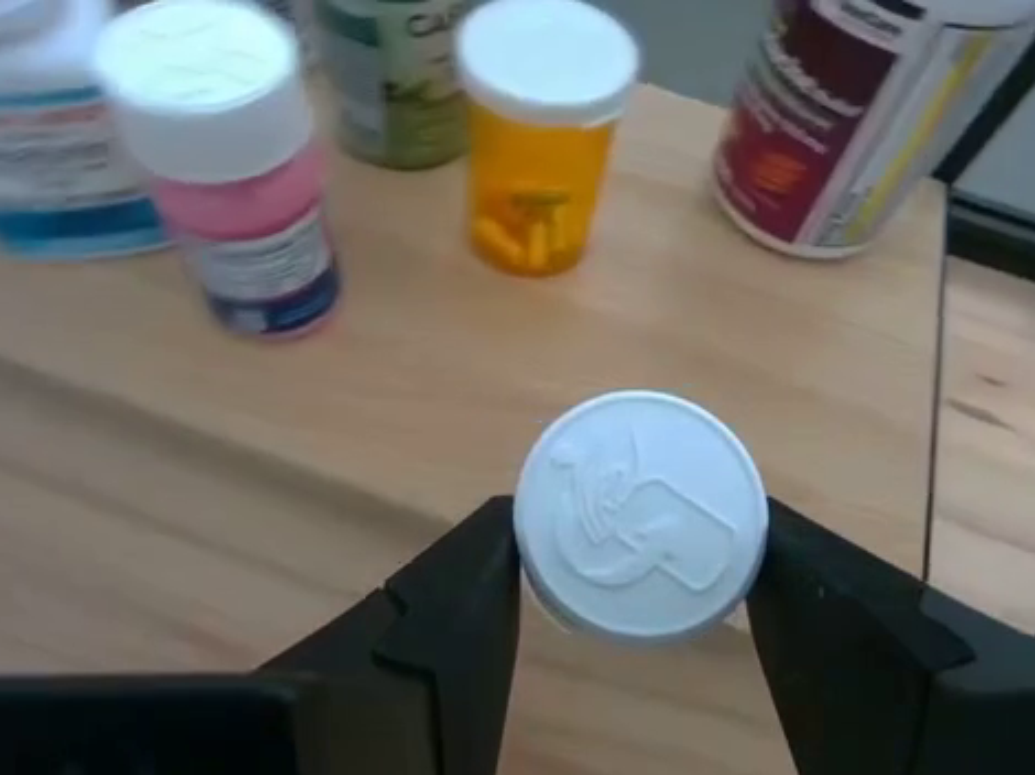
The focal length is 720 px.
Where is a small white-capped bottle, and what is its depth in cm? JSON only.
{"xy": [641, 518], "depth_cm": 9.1}
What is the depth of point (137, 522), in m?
0.213
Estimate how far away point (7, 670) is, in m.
0.189
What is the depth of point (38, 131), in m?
0.167
